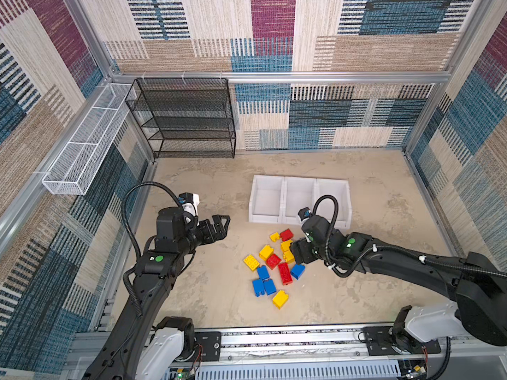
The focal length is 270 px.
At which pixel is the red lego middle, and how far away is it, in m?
(272, 261), 0.891 m
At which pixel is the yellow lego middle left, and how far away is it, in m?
(266, 251), 0.902 m
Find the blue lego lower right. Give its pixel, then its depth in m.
(269, 285), 0.850 m
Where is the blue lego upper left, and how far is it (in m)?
(263, 271), 0.881 m
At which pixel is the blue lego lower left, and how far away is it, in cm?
(259, 289), 82.4 cm
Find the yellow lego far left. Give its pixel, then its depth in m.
(251, 262), 0.887 m
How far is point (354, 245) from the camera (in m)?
0.60
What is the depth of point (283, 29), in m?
0.85
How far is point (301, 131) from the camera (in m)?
1.19
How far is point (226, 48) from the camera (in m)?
0.89
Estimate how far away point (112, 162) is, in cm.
97.2
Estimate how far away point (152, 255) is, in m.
0.57
